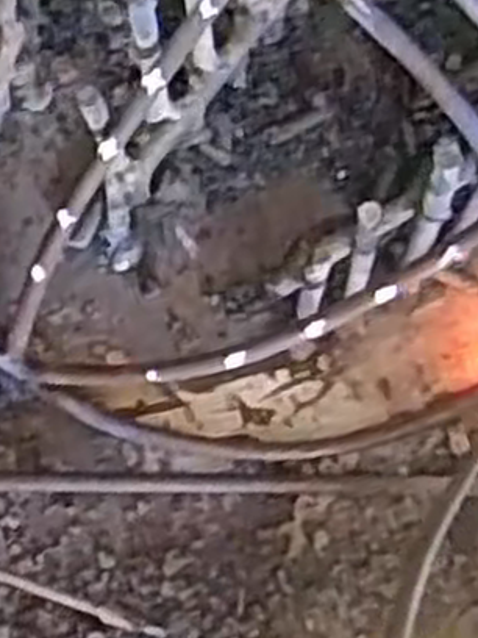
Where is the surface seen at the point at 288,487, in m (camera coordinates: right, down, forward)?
(0.013, 0.044, 0.339)

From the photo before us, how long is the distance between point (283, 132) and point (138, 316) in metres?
0.069

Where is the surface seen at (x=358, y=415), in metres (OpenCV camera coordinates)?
(0.034, 0.026, 0.352)

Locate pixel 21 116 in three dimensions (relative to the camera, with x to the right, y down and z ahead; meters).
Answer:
(-0.064, -0.059, 0.354)

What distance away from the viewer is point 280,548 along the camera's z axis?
1.115 ft

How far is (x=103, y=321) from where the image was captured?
0.348m

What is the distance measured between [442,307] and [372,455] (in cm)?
4.8

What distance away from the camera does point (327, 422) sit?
351mm

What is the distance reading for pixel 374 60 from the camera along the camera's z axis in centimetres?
36.9

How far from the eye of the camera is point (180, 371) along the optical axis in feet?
1.001

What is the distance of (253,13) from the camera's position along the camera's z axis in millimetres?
310

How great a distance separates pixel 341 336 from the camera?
0.352m

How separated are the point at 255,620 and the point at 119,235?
10.9 centimetres

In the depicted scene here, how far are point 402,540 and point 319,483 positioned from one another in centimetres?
2.7

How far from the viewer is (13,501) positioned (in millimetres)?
333

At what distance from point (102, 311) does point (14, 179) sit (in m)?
0.047

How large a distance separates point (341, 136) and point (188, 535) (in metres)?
0.122

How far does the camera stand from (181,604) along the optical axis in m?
0.333
